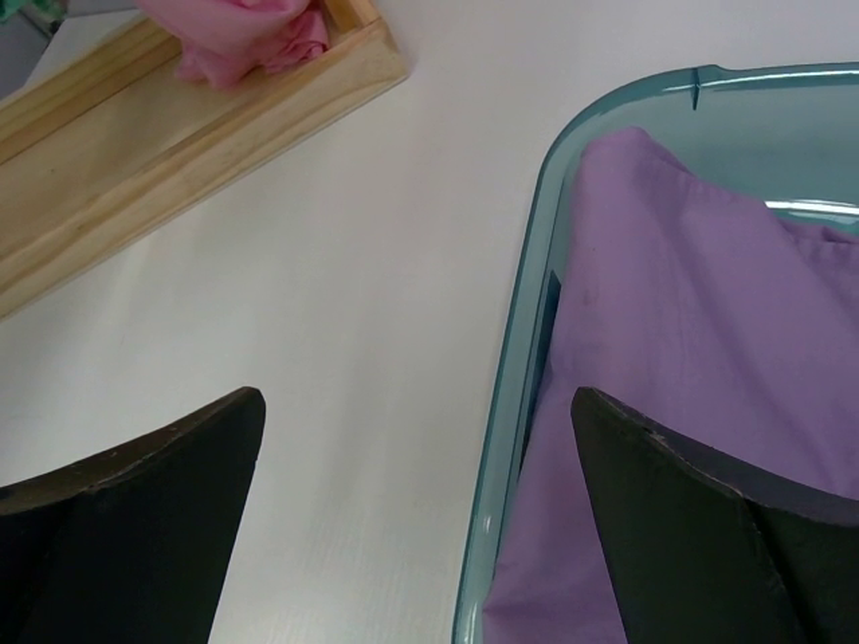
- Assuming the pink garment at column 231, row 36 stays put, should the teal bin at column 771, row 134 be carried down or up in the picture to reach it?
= up
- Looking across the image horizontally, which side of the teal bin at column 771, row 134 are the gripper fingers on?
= left
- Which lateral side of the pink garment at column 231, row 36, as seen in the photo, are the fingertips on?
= right
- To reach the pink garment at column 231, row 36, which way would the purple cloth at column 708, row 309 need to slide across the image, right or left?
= left
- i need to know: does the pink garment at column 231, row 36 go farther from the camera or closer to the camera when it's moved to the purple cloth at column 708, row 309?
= closer
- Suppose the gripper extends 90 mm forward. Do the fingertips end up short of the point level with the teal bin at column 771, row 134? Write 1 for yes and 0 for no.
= 1
